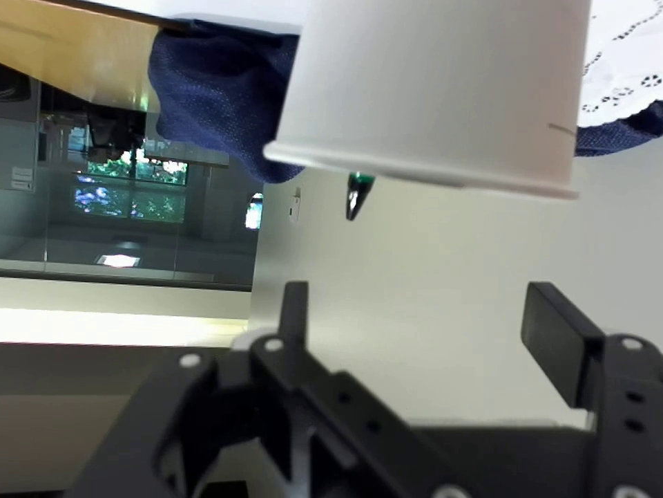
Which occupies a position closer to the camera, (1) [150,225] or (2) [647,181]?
(2) [647,181]

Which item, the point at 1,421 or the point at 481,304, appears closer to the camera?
the point at 481,304

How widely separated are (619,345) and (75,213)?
4881 millimetres

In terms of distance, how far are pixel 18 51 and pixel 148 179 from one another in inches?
153.58

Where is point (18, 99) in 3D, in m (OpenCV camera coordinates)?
(-0.853, -0.409, 1.373)

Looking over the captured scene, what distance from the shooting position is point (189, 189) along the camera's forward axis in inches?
183.76

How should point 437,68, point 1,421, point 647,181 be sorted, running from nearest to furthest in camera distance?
1. point 437,68
2. point 647,181
3. point 1,421

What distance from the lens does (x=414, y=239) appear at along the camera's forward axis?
3.956 ft

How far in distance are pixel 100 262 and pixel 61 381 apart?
6.949ft

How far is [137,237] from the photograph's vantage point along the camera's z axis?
4623 mm

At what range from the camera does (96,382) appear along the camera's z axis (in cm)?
270.3

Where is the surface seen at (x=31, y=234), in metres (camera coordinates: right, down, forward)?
(-2.585, -0.128, 4.328)

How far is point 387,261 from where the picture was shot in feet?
4.392

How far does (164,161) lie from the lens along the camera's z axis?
4545mm

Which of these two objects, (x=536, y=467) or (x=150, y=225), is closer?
(x=536, y=467)

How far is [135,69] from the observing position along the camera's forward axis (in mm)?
830

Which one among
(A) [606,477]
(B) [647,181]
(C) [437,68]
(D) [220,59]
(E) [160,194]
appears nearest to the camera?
(A) [606,477]

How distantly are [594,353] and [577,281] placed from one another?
647 mm

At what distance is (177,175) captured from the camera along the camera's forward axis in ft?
15.112

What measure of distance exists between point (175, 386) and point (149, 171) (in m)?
4.757

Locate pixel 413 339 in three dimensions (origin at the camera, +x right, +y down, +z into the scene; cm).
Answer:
(19.0, 21.2, 118.3)

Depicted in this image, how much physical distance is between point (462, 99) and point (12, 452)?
2.989 metres

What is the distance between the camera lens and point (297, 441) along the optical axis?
0.333ft
